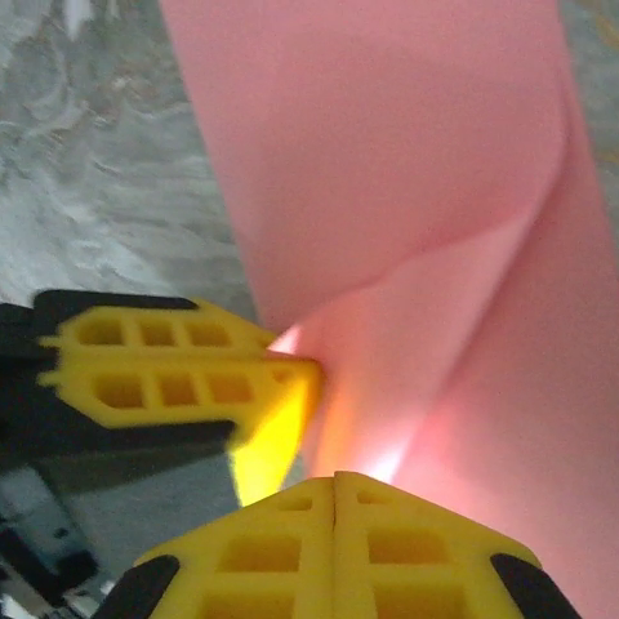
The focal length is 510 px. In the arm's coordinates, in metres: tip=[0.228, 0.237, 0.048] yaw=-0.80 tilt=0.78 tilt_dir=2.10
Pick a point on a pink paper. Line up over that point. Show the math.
Pink paper: at (397, 145)
Spot straight below the gripper: (436, 431)
Offset right in the picture ~ -0.011 m
Offset up in the picture ~ 0.063 m
Picture right, in the arm's axes = (cos(yaw), sin(yaw)) = (cos(-0.80), sin(-0.80)) = (0.697, -0.717)
Picture up, in the arm's axes = (-sin(yaw), cos(yaw)) = (0.717, 0.697)
Move = offset right * picture right + offset up * picture up = -0.011 * (0.697, -0.717) + 0.063 * (0.717, 0.697) = (0.038, 0.052) m
Target = tip + move = (0.228, 0.237) + (0.038, 0.052) = (0.266, 0.289) m
Distance to move = sqrt(0.038**2 + 0.052**2) = 0.064 m
Lined up before the move (within 0.02 m)? 0.064 >= 0.02, so no
